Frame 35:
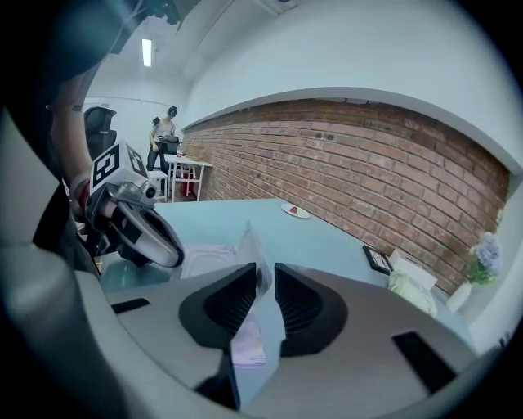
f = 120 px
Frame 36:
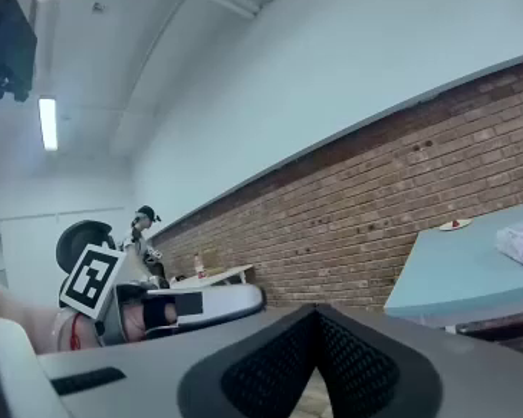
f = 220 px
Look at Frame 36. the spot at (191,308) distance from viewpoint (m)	0.182
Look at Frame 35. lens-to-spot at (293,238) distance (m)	0.398
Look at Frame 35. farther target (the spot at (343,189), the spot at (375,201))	spot at (343,189)
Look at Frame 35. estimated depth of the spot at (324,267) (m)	0.290
